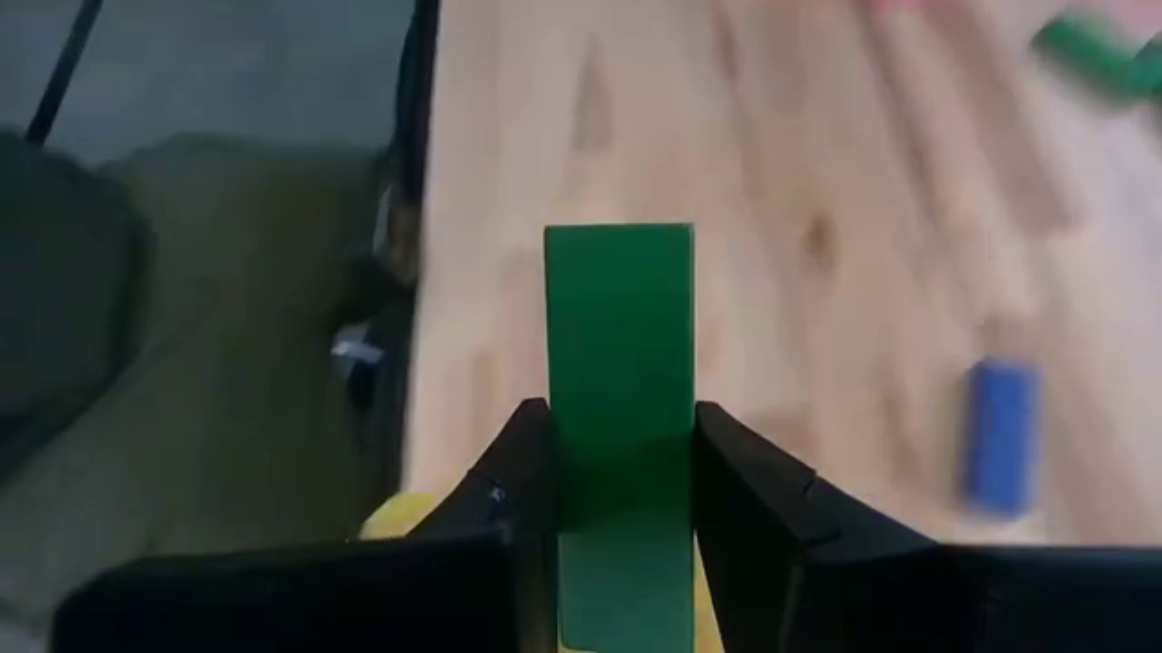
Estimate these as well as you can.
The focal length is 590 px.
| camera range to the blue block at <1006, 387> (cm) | 29.6 |
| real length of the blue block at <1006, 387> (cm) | 7.6 |
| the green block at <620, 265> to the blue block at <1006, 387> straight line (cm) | 29.5 |
